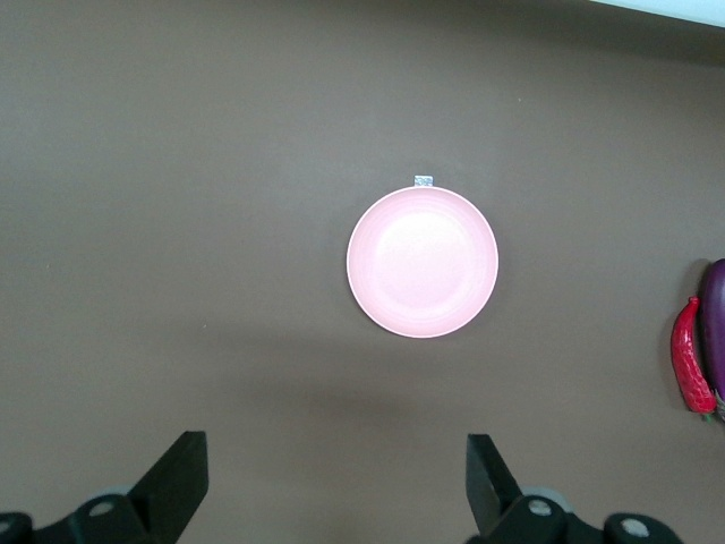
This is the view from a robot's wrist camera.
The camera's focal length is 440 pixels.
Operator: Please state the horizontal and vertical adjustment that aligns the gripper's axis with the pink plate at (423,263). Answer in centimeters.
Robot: right 8.6 centimeters; up 4.2 centimeters
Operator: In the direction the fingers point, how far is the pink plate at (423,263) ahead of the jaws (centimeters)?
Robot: about 43.3 centimeters
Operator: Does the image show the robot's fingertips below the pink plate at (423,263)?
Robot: yes
